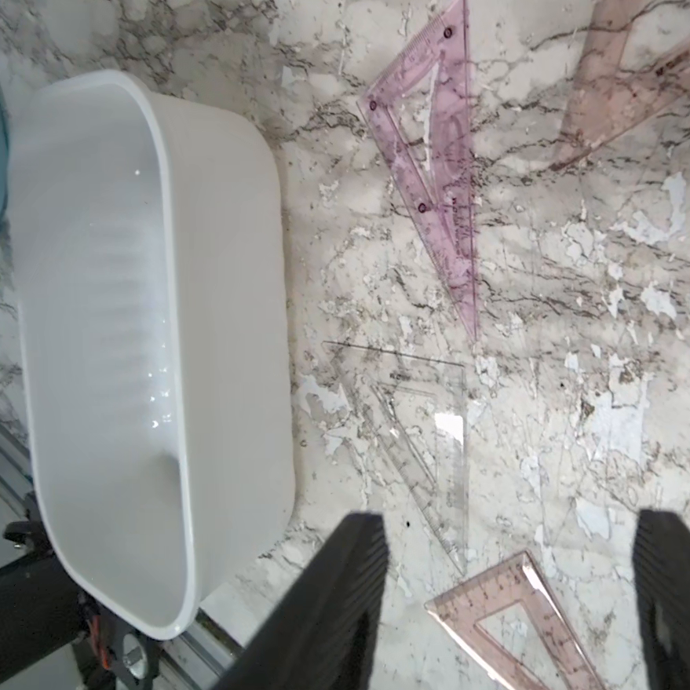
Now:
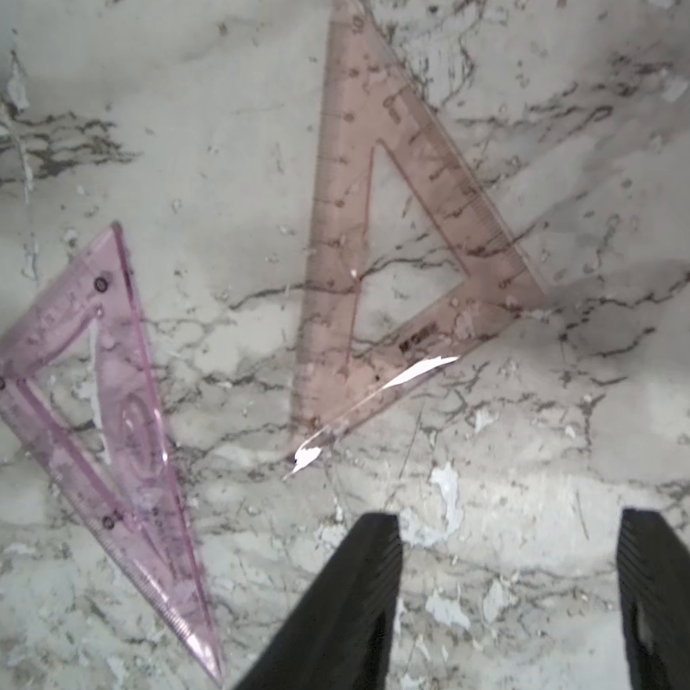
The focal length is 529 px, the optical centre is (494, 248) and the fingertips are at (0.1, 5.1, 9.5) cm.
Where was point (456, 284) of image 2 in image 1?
out of view
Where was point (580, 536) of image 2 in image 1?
out of view
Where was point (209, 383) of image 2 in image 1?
[506, 108]
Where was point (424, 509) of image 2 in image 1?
[653, 212]
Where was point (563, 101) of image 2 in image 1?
out of view
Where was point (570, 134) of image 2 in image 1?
out of view
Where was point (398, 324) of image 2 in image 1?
[657, 55]
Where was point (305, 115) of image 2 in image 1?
out of view
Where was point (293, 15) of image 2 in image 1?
out of view
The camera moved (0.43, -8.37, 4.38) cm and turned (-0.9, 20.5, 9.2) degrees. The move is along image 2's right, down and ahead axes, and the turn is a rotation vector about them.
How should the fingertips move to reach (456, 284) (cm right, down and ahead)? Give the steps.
Same point in image 1: out of view, so can't triangulate
Depth ≈ 13.2 cm
Right of the camera = (x - centre x) * depth / focal length = (456 - 494) * 13.2 / 529 = -0.9 cm
Down from the camera = (y - centre y) * depth / focal length = (284 - 248) * 13.2 / 529 = 0.9 cm
From the fingertips = (right, down, depth) - fingertips = (-0.9, 0.9, 13.2) - (0.1, 5.1, 9.5) = (-1.0, -4.2, 3.7) cm
Would the fingertips close on that exact spot? no
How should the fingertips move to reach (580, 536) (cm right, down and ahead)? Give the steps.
Same point in image 1: out of view, so can't triangulate
Depth ≈ 13.7 cm
Right of the camera ≈ 2.2 cm
Down from the camera ≈ 7.0 cm
From the fingertips = (right, down, depth) - fingertips = (2.2, 7.0, 13.7) - (0.1, 5.1, 9.5) = (2.1, 1.9, 4.2) cm
Would the fingertips close on that exact spot? no
